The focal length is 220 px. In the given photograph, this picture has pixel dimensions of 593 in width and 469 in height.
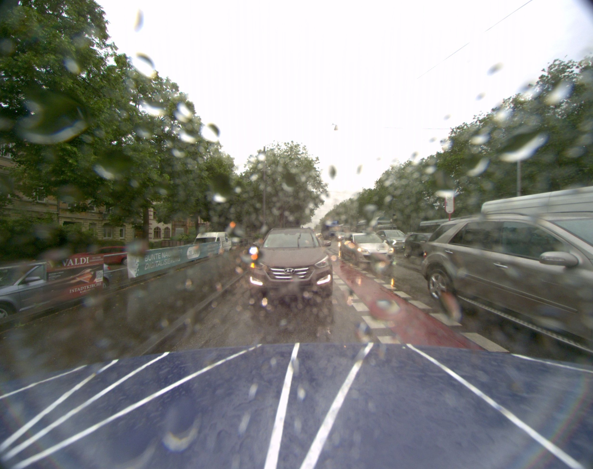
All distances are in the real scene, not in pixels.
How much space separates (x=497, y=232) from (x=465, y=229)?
72cm

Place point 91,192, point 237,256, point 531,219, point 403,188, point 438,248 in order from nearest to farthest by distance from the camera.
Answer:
1. point 438,248
2. point 531,219
3. point 91,192
4. point 237,256
5. point 403,188

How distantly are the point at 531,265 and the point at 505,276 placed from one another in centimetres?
36

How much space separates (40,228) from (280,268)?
2218cm

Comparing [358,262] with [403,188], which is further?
[403,188]

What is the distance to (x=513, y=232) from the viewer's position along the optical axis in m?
3.14

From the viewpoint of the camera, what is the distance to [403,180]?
51859 millimetres

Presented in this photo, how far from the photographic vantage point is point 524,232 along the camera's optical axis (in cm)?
299

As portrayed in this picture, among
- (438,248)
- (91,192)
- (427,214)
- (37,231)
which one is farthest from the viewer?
(427,214)

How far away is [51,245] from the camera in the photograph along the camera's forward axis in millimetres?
16989

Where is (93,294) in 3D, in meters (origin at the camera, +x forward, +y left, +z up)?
(4.90, 4.55, -1.35)

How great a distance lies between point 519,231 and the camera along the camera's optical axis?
307 cm

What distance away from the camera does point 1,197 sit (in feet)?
30.2

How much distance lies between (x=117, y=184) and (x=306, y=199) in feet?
99.5

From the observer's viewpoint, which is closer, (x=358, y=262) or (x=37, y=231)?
(x=358, y=262)

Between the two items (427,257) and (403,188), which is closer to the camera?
(427,257)

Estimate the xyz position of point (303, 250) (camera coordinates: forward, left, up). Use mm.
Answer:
(6158, -198, -440)

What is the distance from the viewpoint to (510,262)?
10.1 ft

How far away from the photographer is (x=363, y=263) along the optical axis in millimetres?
9285

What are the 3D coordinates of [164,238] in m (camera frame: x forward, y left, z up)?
(44.29, 26.83, -0.78)

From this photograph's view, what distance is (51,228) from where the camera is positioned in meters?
17.6

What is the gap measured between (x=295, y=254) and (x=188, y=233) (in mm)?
48535

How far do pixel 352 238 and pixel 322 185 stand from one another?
3409cm
